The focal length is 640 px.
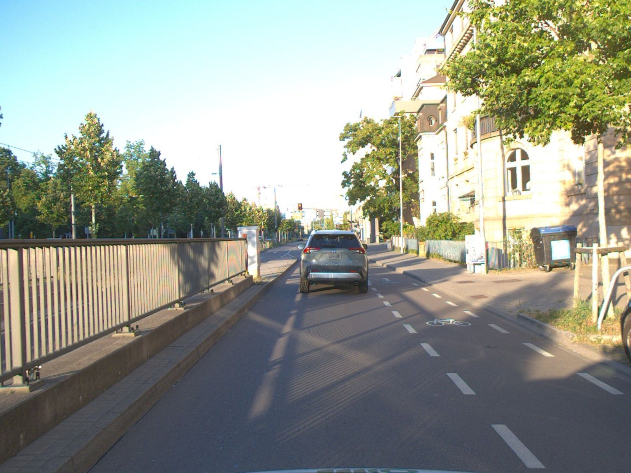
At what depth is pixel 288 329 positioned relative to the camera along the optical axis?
35.6 feet

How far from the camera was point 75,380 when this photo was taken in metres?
5.02

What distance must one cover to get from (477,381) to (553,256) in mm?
15236

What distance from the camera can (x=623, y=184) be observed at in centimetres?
2104

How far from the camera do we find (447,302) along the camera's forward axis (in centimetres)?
1509

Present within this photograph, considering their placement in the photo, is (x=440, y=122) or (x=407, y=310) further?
(x=440, y=122)

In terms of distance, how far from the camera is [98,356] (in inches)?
233

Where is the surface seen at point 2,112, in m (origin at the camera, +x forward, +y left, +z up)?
(16.97, 8.23, 3.11)

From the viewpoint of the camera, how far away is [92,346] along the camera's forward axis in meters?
5.72

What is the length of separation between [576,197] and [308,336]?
1756cm

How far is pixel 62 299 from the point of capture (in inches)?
206

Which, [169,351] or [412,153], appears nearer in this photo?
[169,351]

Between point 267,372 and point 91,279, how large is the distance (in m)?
2.37

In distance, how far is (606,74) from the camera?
375 inches

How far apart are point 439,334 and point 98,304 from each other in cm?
586

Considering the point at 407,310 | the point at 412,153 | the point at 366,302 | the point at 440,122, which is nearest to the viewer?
the point at 407,310

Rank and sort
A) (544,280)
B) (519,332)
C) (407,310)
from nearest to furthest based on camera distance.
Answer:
(519,332) → (407,310) → (544,280)

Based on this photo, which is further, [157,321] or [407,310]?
[407,310]

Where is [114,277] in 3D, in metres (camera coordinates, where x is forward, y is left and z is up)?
(6.57, 2.05, -0.40)

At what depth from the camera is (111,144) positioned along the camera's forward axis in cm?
2656

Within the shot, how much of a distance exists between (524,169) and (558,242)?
12.1 metres

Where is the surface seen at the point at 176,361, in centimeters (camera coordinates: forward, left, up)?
(728, 158, -135)

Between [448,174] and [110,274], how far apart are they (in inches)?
1772
